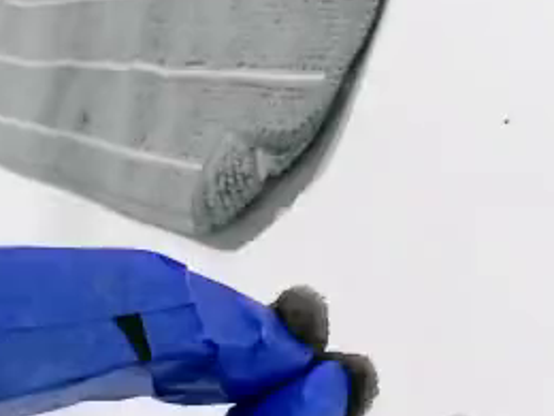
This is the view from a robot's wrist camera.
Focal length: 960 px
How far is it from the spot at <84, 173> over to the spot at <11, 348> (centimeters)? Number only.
24.8
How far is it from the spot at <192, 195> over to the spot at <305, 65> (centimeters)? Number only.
4.7
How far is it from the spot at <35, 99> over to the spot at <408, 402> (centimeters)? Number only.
27.4
